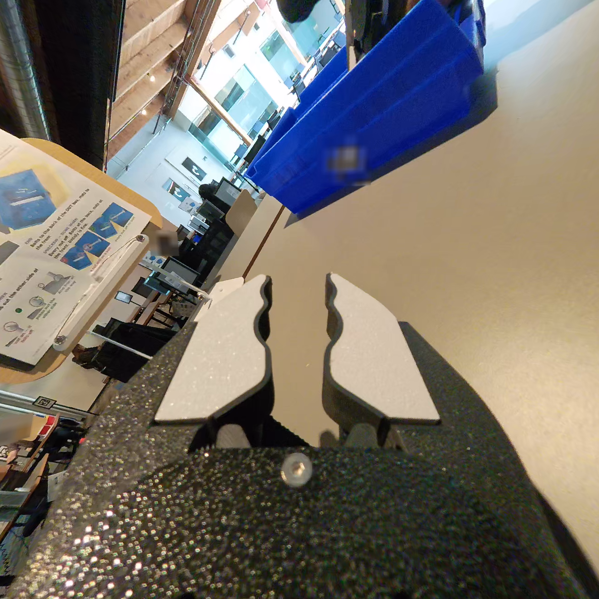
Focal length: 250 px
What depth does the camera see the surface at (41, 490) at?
Roughly 114.8 inches.

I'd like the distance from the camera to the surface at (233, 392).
Roughly 2.7 inches.

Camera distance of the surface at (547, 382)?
Roughly 4.3 inches.

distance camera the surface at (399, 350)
Roughly 3.3 inches.

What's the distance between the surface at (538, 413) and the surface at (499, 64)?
Roughly 13.5 inches.

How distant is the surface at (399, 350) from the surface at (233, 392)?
Roughly 2.1 inches.

